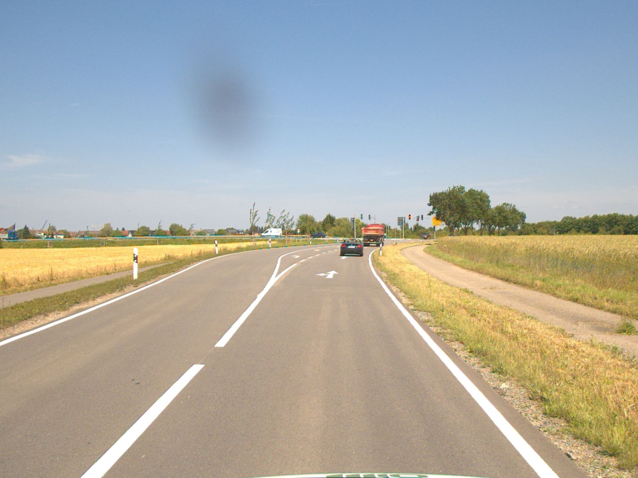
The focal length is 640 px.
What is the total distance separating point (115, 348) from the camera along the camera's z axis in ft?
28.0

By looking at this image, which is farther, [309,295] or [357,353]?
[309,295]

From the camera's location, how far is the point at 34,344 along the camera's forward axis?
29.1 feet

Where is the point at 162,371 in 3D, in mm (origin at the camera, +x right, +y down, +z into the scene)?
(-1729, 1397, 7223)

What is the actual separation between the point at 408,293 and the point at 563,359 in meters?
9.94

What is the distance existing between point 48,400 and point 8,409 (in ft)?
1.16

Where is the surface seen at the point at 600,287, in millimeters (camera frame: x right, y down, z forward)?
(8411, 1382, 18944)

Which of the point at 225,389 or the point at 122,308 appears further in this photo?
the point at 122,308

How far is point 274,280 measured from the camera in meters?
21.5

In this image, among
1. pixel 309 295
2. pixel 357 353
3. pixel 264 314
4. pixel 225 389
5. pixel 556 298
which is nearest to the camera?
pixel 225 389

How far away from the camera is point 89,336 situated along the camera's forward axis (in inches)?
375

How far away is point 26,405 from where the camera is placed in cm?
570

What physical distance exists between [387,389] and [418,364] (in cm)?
136

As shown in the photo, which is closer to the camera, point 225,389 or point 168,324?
point 225,389

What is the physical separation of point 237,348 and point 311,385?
2187mm

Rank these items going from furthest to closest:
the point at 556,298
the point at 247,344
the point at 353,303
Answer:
the point at 556,298 → the point at 353,303 → the point at 247,344

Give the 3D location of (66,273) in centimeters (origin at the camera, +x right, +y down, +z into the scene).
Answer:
(-1400, 181, 3624)

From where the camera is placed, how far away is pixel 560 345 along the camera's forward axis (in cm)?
912

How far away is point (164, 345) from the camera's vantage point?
29.1ft

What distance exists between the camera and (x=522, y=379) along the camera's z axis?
695cm

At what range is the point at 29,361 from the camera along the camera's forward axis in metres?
7.81

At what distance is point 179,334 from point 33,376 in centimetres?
295

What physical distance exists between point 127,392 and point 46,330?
440 centimetres
